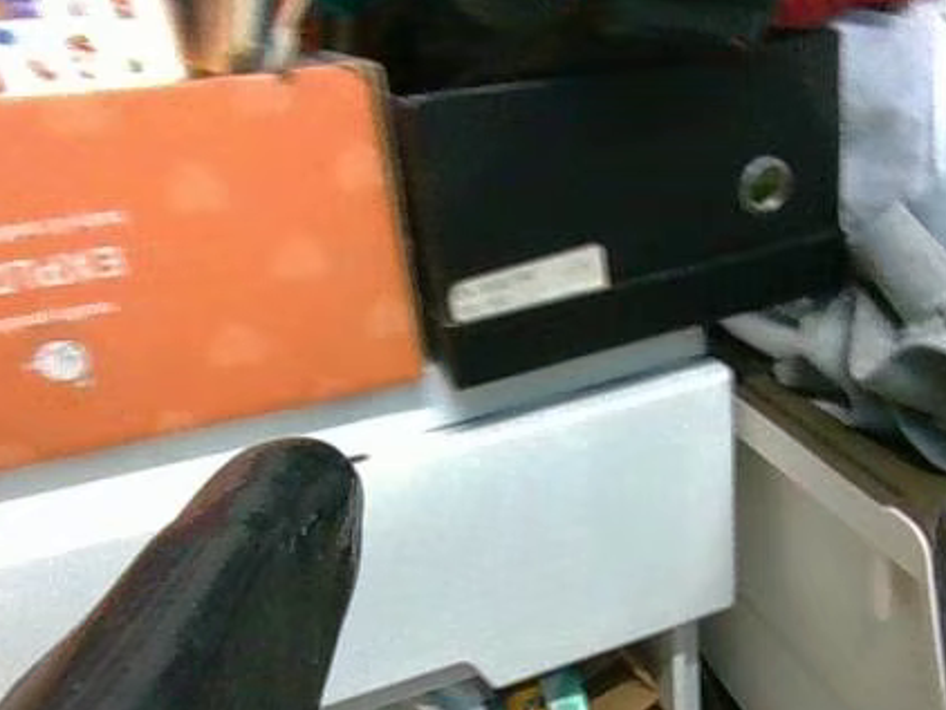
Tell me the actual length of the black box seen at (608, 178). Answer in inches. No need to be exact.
7in

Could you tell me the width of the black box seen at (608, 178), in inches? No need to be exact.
4in

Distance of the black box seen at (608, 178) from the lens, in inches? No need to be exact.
15in

